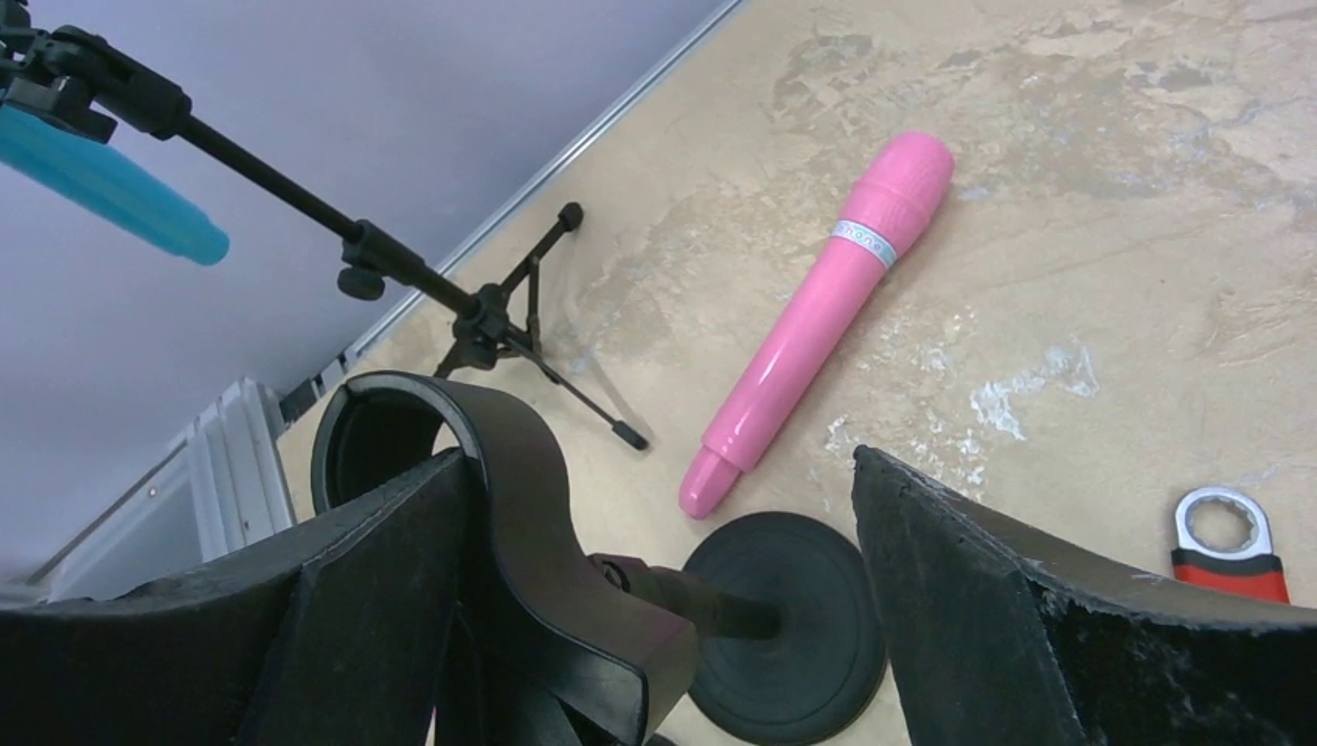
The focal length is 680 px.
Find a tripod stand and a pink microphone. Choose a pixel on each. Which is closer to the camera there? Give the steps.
Tripod stand: at (66, 73), depth ≈ 22.8 cm
Pink microphone: at (898, 190), depth ≈ 34.6 cm
Compare the depths: 22.8 < 34.6
Closer: tripod stand
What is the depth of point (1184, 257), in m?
0.315
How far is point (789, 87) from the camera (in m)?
0.454
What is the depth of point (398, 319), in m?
0.576
